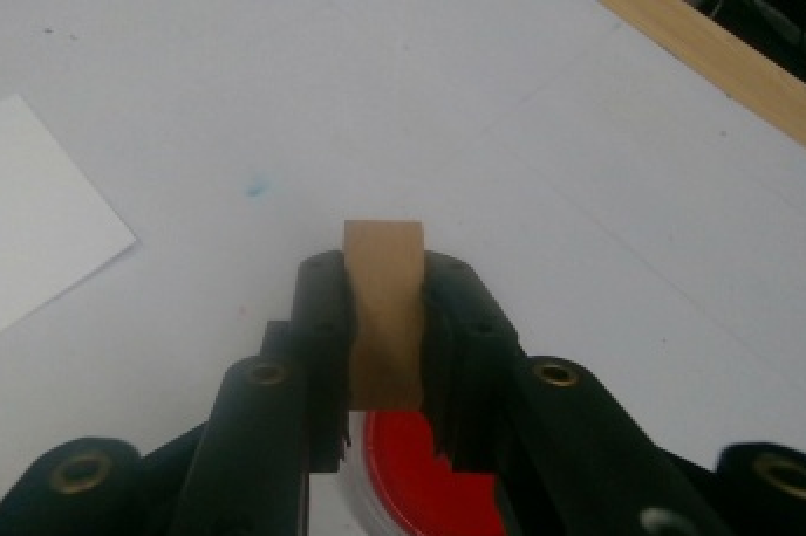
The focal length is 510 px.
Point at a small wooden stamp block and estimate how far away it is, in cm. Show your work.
Location: (383, 312)
Edges: (384, 221), (384, 408)
Size in pixels = 408 − 221 = 187 px
Actual size ≈ 4.1 cm
Distance from the camera = focal length × actual size / size in pixels = 510 × 4.1 / 187 = 11.2 cm
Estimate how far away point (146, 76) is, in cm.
25.0
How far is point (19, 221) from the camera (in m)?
0.209
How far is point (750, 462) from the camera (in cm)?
6.2
